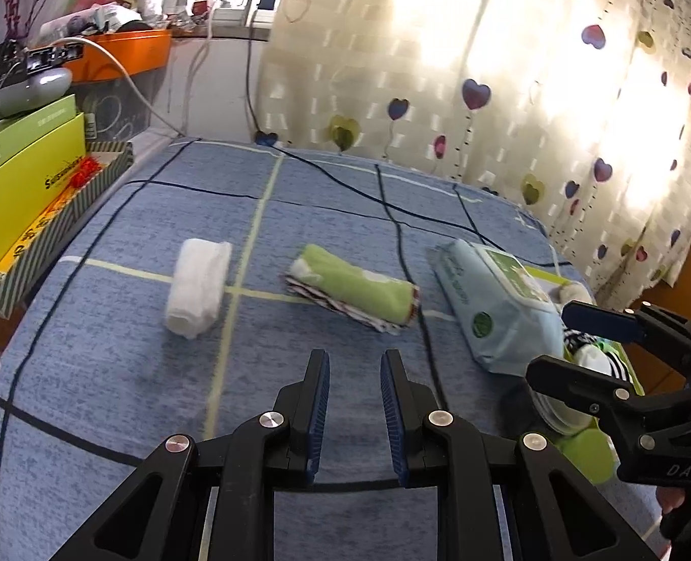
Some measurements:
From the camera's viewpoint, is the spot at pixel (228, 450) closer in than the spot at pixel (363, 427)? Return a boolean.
true
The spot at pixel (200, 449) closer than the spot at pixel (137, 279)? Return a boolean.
true
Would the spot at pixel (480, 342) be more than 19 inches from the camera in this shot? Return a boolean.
false
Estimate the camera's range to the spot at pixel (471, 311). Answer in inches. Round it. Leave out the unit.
11
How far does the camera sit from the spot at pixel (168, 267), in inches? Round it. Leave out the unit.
10
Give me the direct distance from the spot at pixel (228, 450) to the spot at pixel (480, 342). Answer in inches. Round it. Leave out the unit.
10
